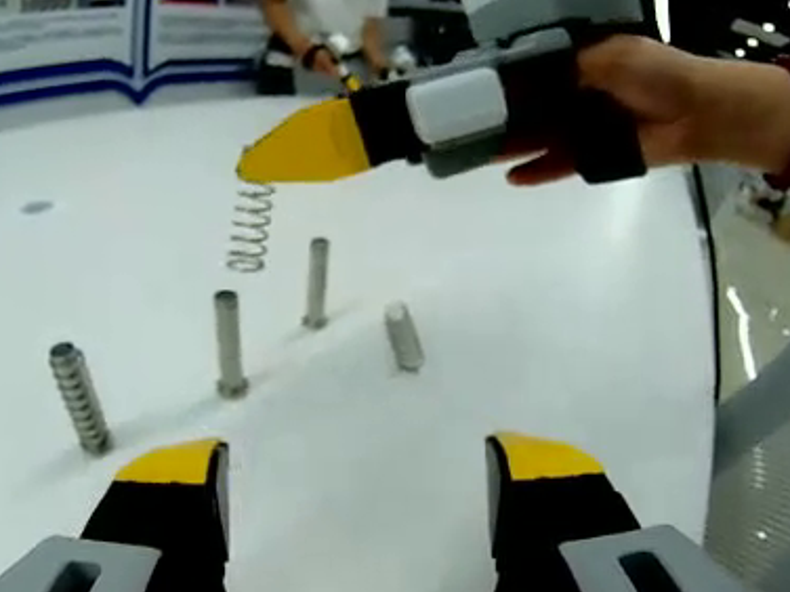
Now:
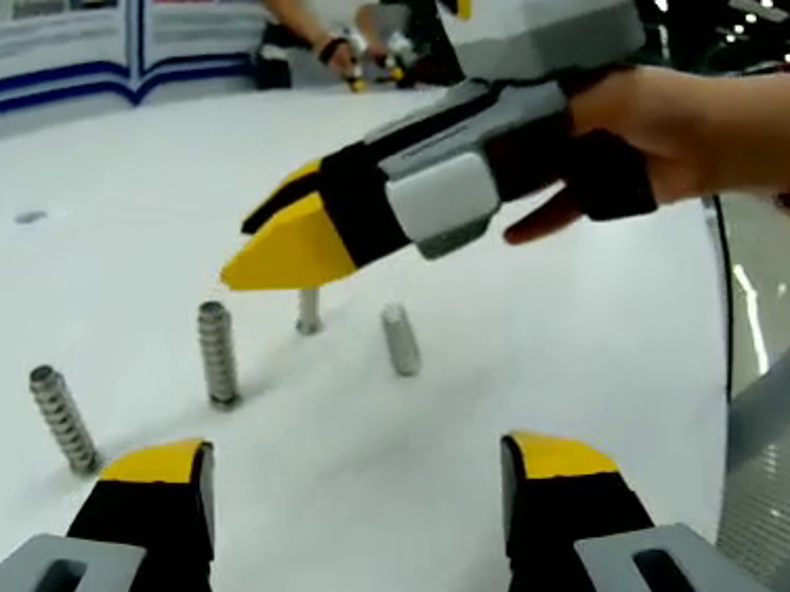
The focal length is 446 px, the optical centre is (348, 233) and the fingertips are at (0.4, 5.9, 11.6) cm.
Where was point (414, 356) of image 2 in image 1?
[417, 352]
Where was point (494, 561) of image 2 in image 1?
[481, 562]
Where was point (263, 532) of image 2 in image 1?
[269, 524]
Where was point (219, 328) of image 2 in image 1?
[232, 316]
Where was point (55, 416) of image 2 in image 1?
[72, 393]
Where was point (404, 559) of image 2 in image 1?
[403, 549]
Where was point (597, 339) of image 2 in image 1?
[589, 342]
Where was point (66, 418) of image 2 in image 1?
[82, 395]
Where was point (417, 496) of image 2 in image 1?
[416, 487]
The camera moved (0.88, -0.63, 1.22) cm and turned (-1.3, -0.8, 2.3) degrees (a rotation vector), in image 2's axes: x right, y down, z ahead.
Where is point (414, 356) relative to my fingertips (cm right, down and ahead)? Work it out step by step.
Match in image 1: (417, 352)
Lens distortion: small
Corrected for the turn = (417, 352) rotated by (1.3, 0.8, -2.3) degrees = (427, 339)
Shift in y = 339 - 356 = -17 px
Pixels from centre = 339 - 233 = 106 px
Depth = (focal length * move down - pixels from centre * move ahead) / shift = (446 * (-0.63) - 106 * 1.22) / (-17) = (-280.98 - 129.32) / (-17) = -410.3 / (-17) = 24.1 cm
Right of the camera ≈ 3.7 cm
Down from the camera ≈ 6.9 cm
From the fingertips = (right, down, depth) - fingertips = (3.7, 6.9, 24.1) - (0.4, 5.9, 11.6) = (3.3, 1.0, 12.5) cm
Would closing now pinch that exact spot? no
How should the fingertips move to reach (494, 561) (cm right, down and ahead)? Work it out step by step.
Match in image 1: (481, 562)
Lens distortion: too large to triangulate
Estimated depth ≈ 13.1 cm
Right of the camera ≈ 5.7 cm
Down from the camera ≈ 12.7 cm
From the fingertips = (right, down, depth) - fingertips = (5.7, 12.7, 13.1) - (0.4, 5.9, 11.6) = (5.3, 6.8, 1.5) cm
Would closing now pinch that exact spot? no
